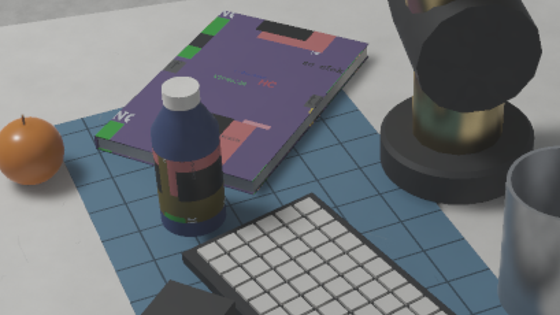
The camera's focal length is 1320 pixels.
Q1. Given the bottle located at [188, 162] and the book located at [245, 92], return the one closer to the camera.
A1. bottle

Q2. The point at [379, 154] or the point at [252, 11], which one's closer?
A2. point at [379, 154]

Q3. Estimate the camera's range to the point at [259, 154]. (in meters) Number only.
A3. 1.166

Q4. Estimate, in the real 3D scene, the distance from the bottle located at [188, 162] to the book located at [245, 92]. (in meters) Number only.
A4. 0.203

